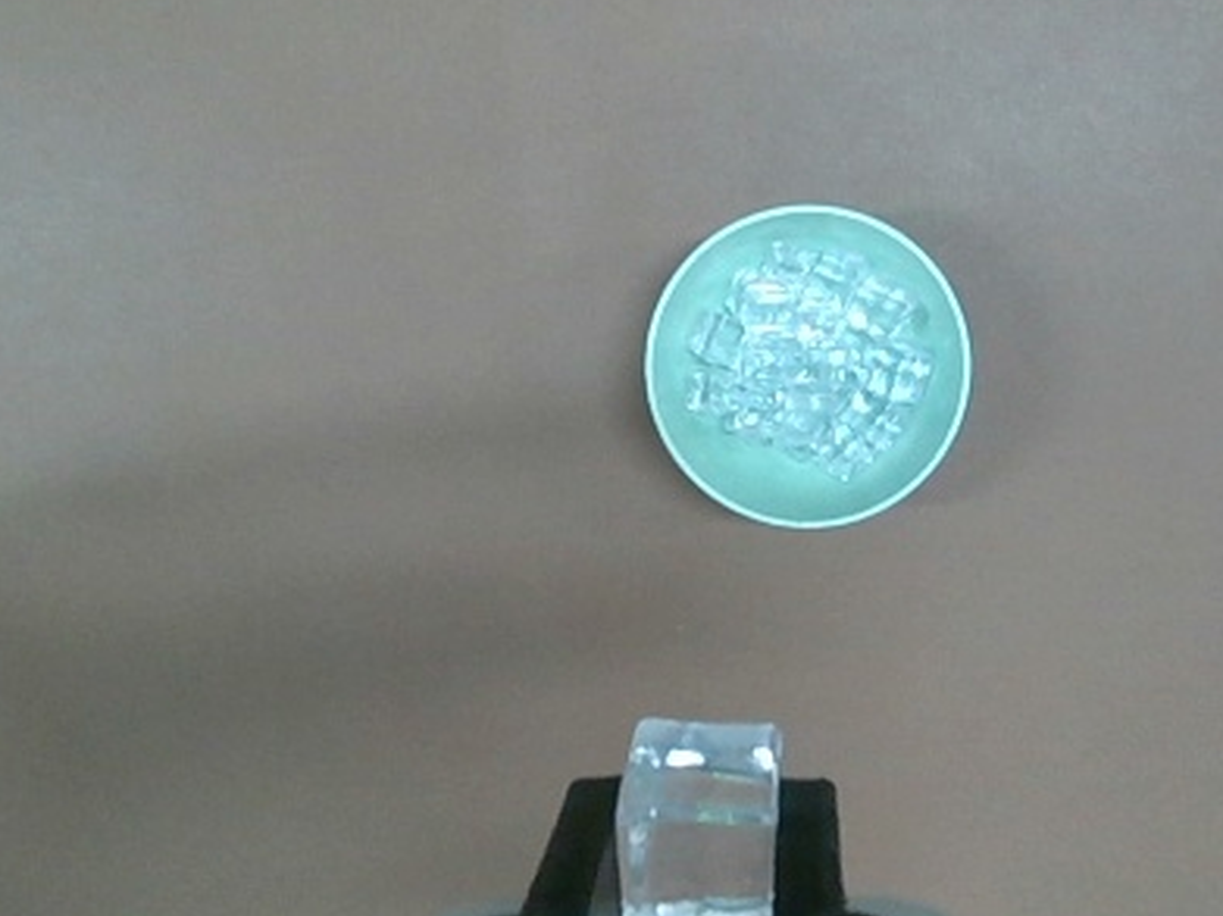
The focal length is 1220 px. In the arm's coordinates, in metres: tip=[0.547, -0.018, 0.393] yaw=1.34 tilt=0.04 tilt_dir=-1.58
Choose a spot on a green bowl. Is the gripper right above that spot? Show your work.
Green bowl: at (749, 476)
Going straight down, the gripper lands at: (700, 845)
Error right in the image ≈ -0.015 m (measured parallel to the ground, though from here the point appears right of the landing spot)
Error up in the image ≈ -0.018 m (measured parallel to the ground, though from here the point appears above the landing spot)
Image right, in the arm's axes = (cos(yaw), sin(yaw)) = (cos(1.34), sin(1.34)) = (0.229, 0.973)
Image up, in the arm's axes = (-sin(yaw), cos(yaw)) = (-0.973, 0.229)
Move = error right * image right + error up * image up = -0.015 * (0.229, 0.973) + (-0.018) * (-0.973, 0.229) = (0.014, -0.019) m
New position = tip + move = (0.547, -0.018) + (0.014, -0.019) = (0.561, -0.037) m
Length of the move = sqrt(0.014^2 + (-0.019)^2) = 0.024 m
Lined up (within 0.02 m)? 0.024 >= 0.02, so no
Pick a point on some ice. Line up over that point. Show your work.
Ice: at (699, 789)
Going straight down, the gripper lands at: (700, 845)
Error right in the image ≈ 0.002 m
Error up in the image ≈ 0.016 m
Image right, in the arm's axes = (cos(yaw), sin(yaw)) = (cos(1.34), sin(1.34)) = (0.229, 0.973)
Image up, in the arm's axes = (-sin(yaw), cos(yaw)) = (-0.973, 0.229)
Move = error right * image right + error up * image up = 0.002 * (0.229, 0.973) + 0.016 * (-0.973, 0.229) = (-0.015, 0.006) m
New position = tip + move = (0.547, -0.018) + (-0.015, 0.006) = (0.532, -0.012) m
Length of the move = sqrt((-0.015)^2 + 0.006^2) = 0.016 m
Lined up before the move (within 0.02 m)? 0.016 < 0.02, so yes
